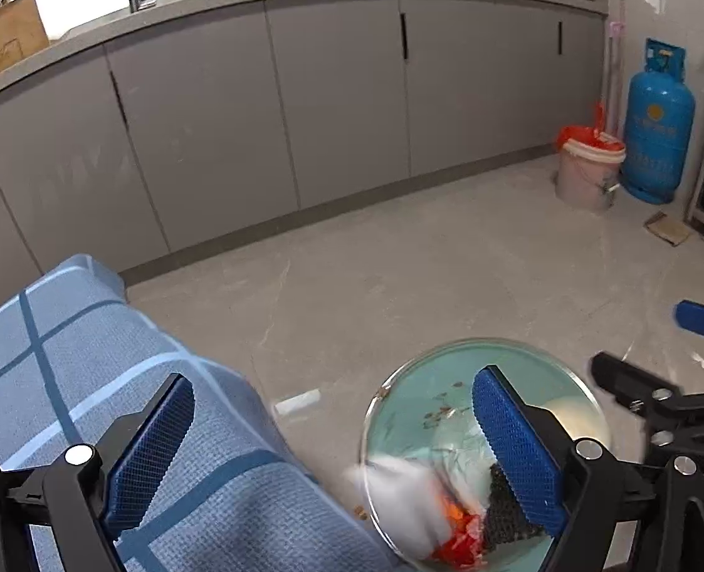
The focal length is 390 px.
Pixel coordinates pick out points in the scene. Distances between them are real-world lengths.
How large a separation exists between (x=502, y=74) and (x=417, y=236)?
0.717 metres

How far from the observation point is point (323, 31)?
87.9 centimetres

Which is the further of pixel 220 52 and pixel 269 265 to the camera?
pixel 269 265

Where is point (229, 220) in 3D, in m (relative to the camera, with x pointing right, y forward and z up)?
(-0.365, 1.102, 0.195)

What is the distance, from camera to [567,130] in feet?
3.806

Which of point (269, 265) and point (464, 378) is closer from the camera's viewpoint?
point (464, 378)

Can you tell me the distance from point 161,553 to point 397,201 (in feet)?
4.239

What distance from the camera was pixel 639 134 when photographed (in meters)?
1.107

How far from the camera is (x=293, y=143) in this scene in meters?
1.048

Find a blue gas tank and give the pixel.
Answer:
[657,121]

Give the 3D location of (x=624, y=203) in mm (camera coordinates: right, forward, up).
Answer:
(1099, 1246, 315)

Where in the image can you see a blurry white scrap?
(407, 504)

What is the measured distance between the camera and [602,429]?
0.867 feet

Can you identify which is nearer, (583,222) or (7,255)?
(7,255)

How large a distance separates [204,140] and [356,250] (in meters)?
0.535

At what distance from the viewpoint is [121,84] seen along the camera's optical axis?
2.409 feet

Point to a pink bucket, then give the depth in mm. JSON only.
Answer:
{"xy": [588, 168], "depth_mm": 1088}

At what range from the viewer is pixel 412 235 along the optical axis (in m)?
1.175

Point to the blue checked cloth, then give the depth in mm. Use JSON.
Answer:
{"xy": [221, 515], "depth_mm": 152}

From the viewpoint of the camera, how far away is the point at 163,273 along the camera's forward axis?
1.118m

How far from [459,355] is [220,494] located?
0.240 m
